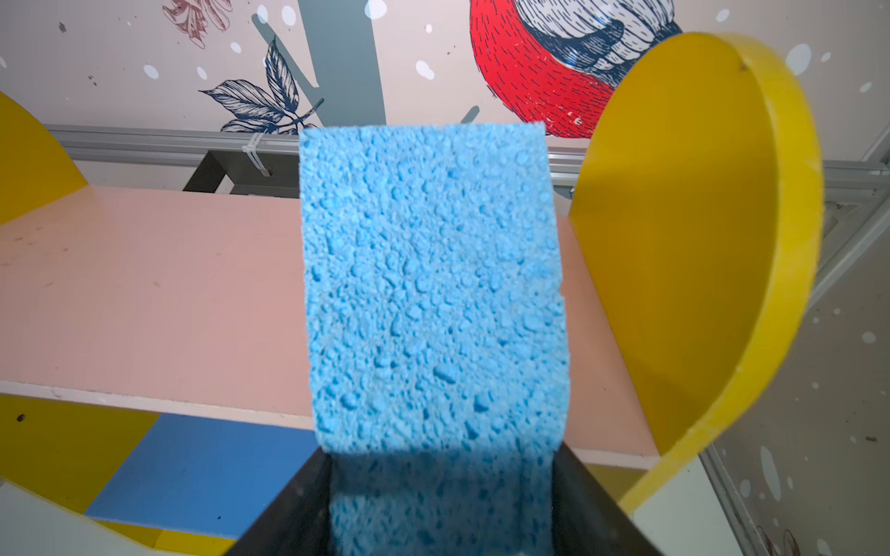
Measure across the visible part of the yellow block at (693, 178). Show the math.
True span: about 16.0 cm
Edges: (669, 39), (736, 418)
Apparent span = sqrt((736 - 669)^2 + (418 - 39)^2) = 385 px
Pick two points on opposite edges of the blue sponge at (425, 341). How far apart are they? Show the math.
True span: about 6.5 cm
Edges: (310, 347), (566, 335)
Apparent span = sqrt((566 - 310)^2 + (347 - 335)^2) = 256 px
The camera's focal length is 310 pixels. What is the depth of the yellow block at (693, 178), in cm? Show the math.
Distance = focal length * true span / apparent span = 310 * 16.0 / 385 = 12.9 cm
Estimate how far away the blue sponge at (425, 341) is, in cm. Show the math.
Distance = focal length * true span / apparent span = 310 * 6.5 / 256 = 7.9 cm
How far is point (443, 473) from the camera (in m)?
0.08
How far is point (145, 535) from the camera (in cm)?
41.2
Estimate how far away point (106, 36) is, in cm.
39.0
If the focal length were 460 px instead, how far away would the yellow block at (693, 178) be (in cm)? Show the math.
Distance = focal length * true span / apparent span = 460 * 16.0 / 385 = 19.1 cm
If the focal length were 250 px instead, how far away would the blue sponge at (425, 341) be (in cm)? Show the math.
Distance = focal length * true span / apparent span = 250 * 6.5 / 256 = 6.3 cm
